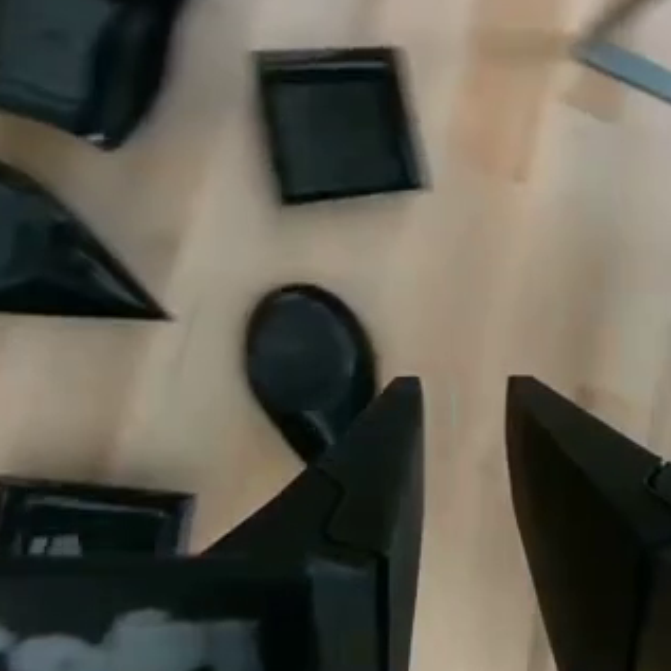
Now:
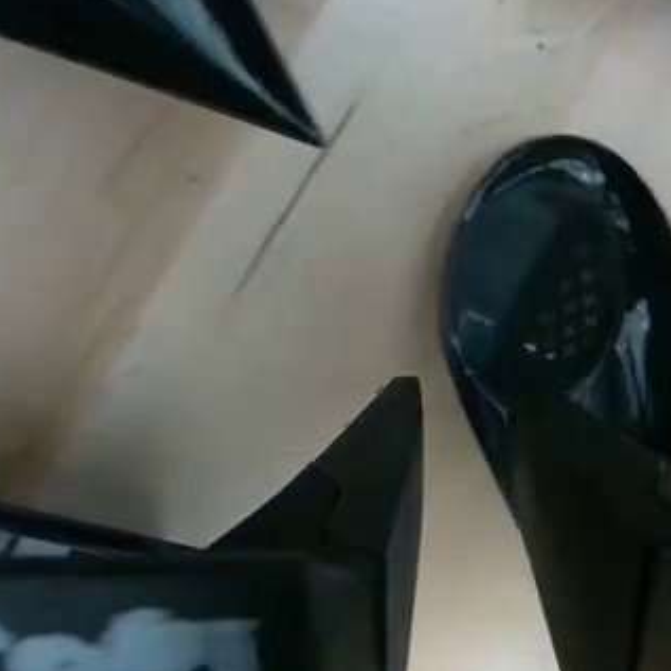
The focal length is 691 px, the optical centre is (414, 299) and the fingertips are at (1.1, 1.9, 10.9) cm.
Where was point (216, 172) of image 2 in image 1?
[145, 344]
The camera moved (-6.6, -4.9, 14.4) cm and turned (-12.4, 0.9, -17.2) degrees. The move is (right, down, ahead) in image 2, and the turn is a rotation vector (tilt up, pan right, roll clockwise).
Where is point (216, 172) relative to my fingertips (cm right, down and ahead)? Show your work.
Match in image 1: (145, 344)
Lens distortion: too large to triangulate
Depth ≈ 10.1 cm
Right of the camera = (x − centre x) × depth ÷ focal length = (216 − 414) × 10.1 ÷ 691 = -2.9 cm
Down from the camera = (y − centre y) × depth ÷ focal length = (172 − 299) × 10.1 ÷ 691 = -1.9 cm
From the fingertips = (right, down, depth) − fingertips = (-2.9, -1.9, 10.1) − (1.1, 1.9, 10.9) = (-4.0, -3.8, -0.8) cm
Would closing now pinch that exact spot? no
